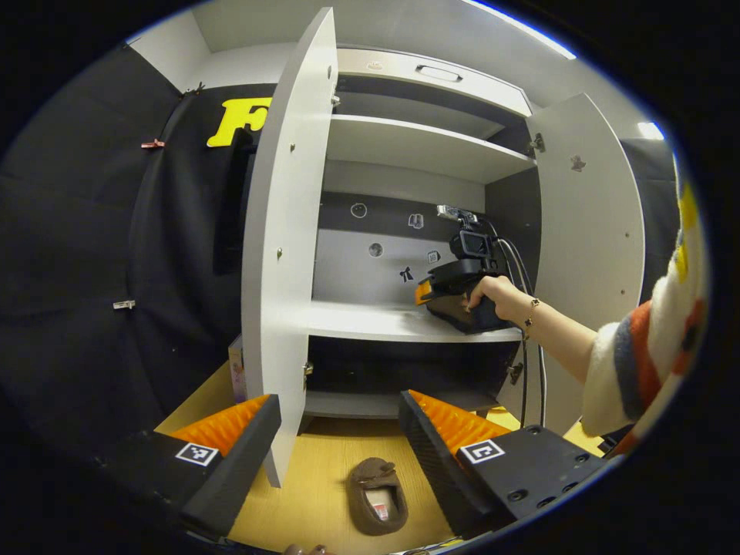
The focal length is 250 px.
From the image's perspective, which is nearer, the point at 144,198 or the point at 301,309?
the point at 301,309

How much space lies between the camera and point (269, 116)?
13.2 centimetres

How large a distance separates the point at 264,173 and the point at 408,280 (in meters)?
0.597

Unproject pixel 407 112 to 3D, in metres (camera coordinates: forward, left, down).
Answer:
(0.560, -0.128, -0.538)

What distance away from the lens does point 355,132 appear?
1.502 ft

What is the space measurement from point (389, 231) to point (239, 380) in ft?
1.942

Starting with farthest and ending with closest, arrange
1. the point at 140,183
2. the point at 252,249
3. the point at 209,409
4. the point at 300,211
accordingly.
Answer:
the point at 140,183 → the point at 209,409 → the point at 300,211 → the point at 252,249

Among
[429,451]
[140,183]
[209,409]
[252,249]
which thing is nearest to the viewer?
[429,451]

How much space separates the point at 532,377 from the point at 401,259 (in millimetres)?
486

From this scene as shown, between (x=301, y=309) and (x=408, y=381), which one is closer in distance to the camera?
(x=301, y=309)

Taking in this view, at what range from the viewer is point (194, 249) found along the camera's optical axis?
729 millimetres

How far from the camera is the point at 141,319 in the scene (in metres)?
0.626

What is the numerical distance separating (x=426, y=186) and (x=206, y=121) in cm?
93.7

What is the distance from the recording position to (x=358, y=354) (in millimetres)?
683

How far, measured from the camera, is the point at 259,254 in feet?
0.470

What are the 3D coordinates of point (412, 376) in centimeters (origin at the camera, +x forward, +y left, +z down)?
(59.2, -11.9, 29.1)

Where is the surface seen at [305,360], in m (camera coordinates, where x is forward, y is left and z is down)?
(0.386, 0.106, 0.161)

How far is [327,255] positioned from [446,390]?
51.3 centimetres

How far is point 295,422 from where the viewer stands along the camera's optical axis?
1.021 ft

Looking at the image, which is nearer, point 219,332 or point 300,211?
point 300,211

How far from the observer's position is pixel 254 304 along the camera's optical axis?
14.6 cm

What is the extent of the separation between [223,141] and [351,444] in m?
1.205

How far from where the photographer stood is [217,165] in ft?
2.338
